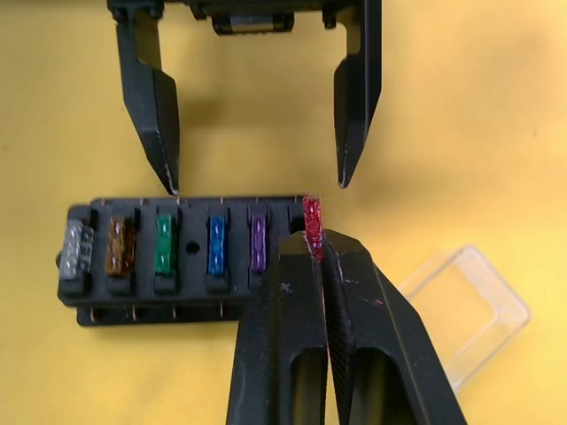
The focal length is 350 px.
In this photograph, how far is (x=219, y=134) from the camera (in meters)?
0.16

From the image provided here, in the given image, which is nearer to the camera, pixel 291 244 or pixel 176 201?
pixel 291 244

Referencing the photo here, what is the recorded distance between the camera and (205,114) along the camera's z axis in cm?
16.4

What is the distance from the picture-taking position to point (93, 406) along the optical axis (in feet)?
0.41

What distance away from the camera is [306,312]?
0.06 metres

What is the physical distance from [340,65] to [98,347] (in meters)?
0.14

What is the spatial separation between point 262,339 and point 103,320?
0.09m

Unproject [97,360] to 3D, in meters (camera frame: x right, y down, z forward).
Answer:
(-0.071, 0.057, 0.130)

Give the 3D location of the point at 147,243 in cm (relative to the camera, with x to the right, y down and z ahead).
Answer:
(-4.7, 1.1, 12.0)

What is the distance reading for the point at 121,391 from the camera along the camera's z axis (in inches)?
4.99

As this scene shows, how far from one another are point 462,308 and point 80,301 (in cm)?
14.7

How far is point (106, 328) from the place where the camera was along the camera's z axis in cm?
13.4

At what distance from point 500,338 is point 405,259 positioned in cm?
5.0

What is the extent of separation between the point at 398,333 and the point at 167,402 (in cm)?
10.3

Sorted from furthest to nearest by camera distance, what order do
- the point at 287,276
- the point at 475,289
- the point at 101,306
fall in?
the point at 475,289 > the point at 101,306 > the point at 287,276

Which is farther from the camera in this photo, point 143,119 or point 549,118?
point 549,118

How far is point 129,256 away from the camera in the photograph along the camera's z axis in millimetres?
116

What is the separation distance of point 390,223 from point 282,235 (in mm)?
58

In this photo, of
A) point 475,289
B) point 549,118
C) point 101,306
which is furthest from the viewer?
point 549,118

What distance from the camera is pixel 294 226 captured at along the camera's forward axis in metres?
0.12

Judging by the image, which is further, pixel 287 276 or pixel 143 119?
pixel 143 119

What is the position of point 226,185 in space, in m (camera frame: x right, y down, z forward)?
(-0.026, -0.011, 0.155)

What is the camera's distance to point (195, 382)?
0.13 meters
